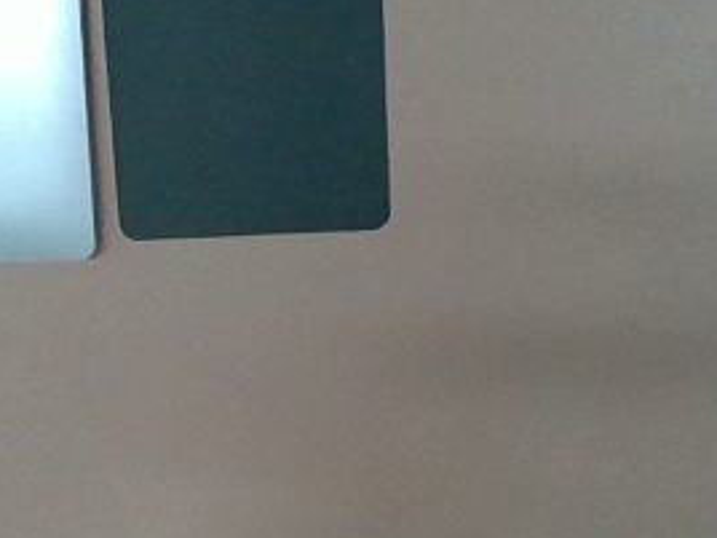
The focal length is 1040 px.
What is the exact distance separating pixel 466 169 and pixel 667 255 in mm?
132

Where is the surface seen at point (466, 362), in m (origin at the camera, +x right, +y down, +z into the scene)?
(0.065, 0.058, 0.651)

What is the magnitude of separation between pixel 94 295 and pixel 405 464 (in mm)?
222

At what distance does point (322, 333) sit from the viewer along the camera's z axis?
643 millimetres

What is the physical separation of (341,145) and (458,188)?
0.246 feet

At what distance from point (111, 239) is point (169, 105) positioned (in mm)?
90

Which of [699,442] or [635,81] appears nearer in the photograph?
[635,81]

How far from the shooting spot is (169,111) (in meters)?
0.61

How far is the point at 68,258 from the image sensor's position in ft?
2.04

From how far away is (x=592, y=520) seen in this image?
0.68 metres

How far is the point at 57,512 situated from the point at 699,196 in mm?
446

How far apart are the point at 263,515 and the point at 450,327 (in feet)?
0.56

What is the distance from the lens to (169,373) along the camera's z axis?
644mm

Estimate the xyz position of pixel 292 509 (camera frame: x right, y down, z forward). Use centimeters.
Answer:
(-4.3, 15.5, 66.7)

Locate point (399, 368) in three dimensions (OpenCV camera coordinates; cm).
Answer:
(2.4, 6.1, 65.0)

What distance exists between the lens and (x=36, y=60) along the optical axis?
591mm

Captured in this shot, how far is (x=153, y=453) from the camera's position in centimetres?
65.5

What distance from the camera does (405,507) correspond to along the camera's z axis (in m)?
0.67

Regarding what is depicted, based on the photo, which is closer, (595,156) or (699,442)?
(595,156)

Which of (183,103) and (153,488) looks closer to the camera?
(183,103)

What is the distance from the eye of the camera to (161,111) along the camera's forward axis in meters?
0.61
